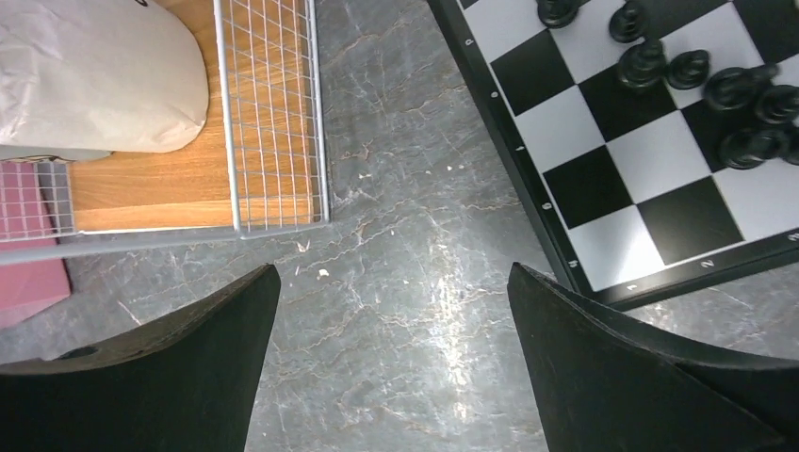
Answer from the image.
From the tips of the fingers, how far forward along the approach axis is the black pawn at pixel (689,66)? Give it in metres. 0.076
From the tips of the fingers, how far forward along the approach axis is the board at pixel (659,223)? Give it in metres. 0.036
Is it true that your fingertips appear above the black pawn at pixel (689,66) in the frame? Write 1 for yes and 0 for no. 0
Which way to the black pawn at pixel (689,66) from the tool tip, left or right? right
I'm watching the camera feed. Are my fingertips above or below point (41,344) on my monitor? above
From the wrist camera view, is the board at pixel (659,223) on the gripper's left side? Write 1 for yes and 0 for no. 0
